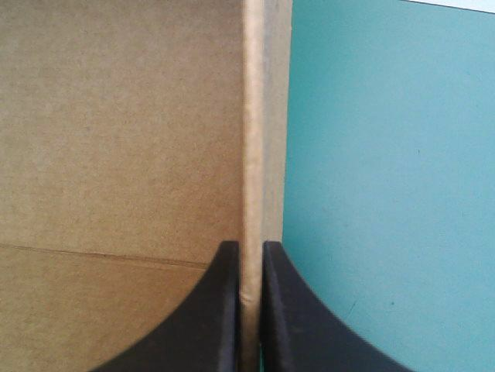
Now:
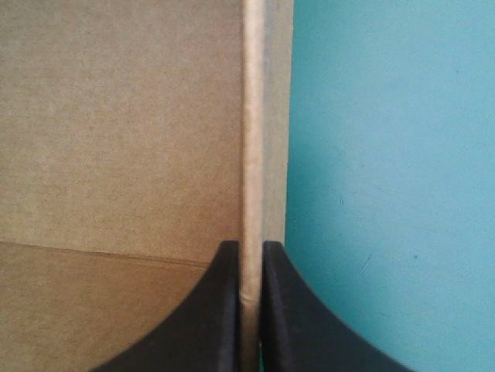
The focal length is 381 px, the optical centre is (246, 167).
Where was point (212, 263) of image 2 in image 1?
on the gripper
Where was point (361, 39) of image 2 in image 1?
[343, 126]
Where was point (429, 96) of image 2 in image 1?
[397, 171]
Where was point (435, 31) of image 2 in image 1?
[400, 121]
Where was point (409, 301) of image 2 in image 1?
[388, 342]
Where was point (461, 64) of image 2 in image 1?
[421, 147]
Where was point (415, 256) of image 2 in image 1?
[392, 303]
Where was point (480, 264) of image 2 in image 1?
[445, 310]
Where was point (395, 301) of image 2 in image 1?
[376, 342]
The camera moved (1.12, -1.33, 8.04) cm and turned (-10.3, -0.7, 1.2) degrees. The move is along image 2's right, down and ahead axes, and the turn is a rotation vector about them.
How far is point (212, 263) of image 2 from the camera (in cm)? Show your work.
Same point in image 1: it moves with the camera, so can't triangulate
Estimated depth ≈ 10.1 cm
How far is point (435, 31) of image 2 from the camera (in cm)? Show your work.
Same point in image 1: (400, 121)
Lens distortion: small
Corrected for the turn = (400, 121) rotated by (10.3, 0.7, -1.2) degrees = (410, 45)
Parallax in x = 410 − 435 = -25 px
Pixels from centre = 410 − 246 = 164 px
Depth = (focal length × move right − pixels from centre × move ahead) / parallax = (381 × 1.12 − 164 × 8.04) / (-25) = (426.72 − 1318.56) / (-25) = -891.84 / (-25) = 35.7 cm
